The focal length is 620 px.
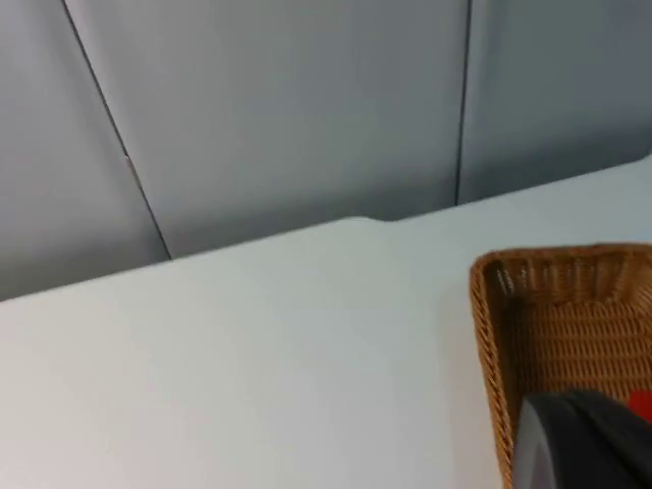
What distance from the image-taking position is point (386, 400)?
1.972ft

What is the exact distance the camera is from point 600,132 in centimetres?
84.5

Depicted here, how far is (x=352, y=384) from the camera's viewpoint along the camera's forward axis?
619mm

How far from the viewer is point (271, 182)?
2.588 ft

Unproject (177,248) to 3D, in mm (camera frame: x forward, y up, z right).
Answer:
(830, 10, -202)

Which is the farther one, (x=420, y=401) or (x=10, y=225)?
(x=10, y=225)

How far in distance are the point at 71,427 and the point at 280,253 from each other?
295mm

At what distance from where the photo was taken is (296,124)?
2.423 feet

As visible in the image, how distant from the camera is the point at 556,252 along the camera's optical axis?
62.3 centimetres

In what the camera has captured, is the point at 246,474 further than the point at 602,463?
Yes

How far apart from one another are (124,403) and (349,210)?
1.246ft

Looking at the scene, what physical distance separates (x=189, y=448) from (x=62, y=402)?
156 millimetres

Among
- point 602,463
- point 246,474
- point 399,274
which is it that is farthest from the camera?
point 399,274

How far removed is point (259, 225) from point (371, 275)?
194mm

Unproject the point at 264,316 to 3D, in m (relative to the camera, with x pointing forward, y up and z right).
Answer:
(0.693, -0.067, -0.073)

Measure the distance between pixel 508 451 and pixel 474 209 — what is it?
360 millimetres

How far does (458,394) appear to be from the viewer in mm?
597

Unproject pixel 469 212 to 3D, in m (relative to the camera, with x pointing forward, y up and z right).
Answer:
(0.775, 0.054, 0.172)

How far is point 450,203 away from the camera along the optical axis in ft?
2.878

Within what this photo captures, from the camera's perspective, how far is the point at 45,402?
649 millimetres

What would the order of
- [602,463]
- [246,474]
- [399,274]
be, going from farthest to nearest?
[399,274] → [246,474] → [602,463]

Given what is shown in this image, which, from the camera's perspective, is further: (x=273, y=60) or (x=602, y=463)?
(x=273, y=60)

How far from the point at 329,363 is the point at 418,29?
37.4 centimetres
